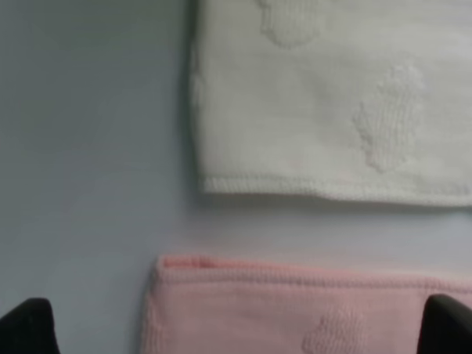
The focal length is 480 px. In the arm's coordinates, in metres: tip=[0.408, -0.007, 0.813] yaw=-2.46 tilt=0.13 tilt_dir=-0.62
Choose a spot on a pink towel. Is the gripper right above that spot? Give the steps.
Pink towel: pixel (222, 317)
Where the gripper would land: (229, 211)
Offset right in the image ≈ -0.003 m
Offset up in the image ≈ -0.043 m
Image right, in the arm's axes = (cos(yaw), sin(yaw)) = (cos(-2.46), sin(-2.46)) = (-0.777, -0.630)
Image up, in the arm's axes = (-sin(yaw), cos(yaw)) = (0.630, -0.777)
Move = offset right * image right + offset up * image up = -0.003 * (-0.777, -0.630) + (-0.043) * (0.630, -0.777) = (-0.025, 0.035) m
Target = tip + move = (0.408, -0.007) + (-0.025, 0.035) = (0.383, 0.028) m
Length of the move = sqrt((-0.025)^2 + 0.035^2) = 0.043 m
Lined up (within 0.02 m)? 0.043 >= 0.02, so no
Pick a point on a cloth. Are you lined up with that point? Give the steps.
Cloth: pixel (336, 99)
Where the gripper would land: (229, 211)
Offset right in the image ≈ 0.041 m
Offset up in the image ≈ 0.045 m
Image right, in the arm's axes = (cos(yaw), sin(yaw)) = (cos(-2.46), sin(-2.46)) = (-0.777, -0.630)
Image up, in the arm's axes = (-sin(yaw), cos(yaw)) = (0.630, -0.777)
Move = offset right * image right + offset up * image up = 0.041 * (-0.777, -0.630) + 0.045 * (0.630, -0.777) = (-0.004, -0.061) m
Target = tip + move = (0.408, -0.007) + (-0.004, -0.061) = (0.404, -0.068) m
Length of the move = sqrt((-0.004)^2 + (-0.061)^2) = 0.061 m
Lined up (within 0.02 m)? 0.061 >= 0.02, so no
